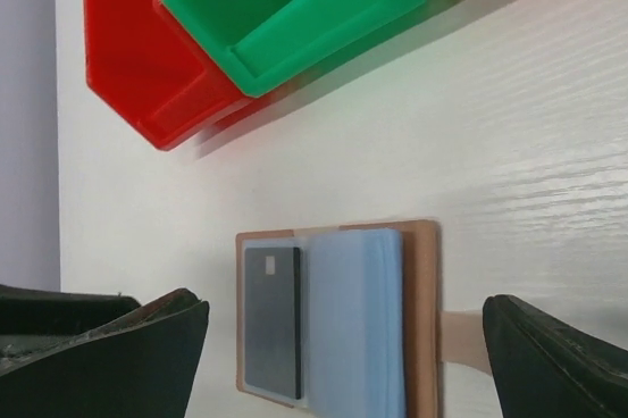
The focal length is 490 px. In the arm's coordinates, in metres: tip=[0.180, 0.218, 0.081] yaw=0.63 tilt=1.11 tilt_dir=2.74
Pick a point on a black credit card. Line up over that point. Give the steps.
Black credit card: at (271, 264)
Spot straight below the gripper: (478, 291)
Gap right in the image ≈ -0.139 m
Gap up in the image ≈ 0.008 m
Image right, in the arm's axes = (cos(yaw), sin(yaw)) = (cos(0.63), sin(0.63)) = (0.808, 0.589)
Image up, in the arm's axes = (-sin(yaw), cos(yaw)) = (-0.589, 0.808)
Move = gap right × image right + gap up × image up = -0.139 × (0.808, 0.589) + 0.008 × (-0.589, 0.808) = (-0.117, -0.075) m
Goal = tip + move = (0.180, 0.218) + (-0.117, -0.075) = (0.063, 0.143) m
Length of the move = √((-0.117)² + (-0.075)²) = 0.139 m
Already lined up (within 0.02 m)? 0.139 ≥ 0.02, so no
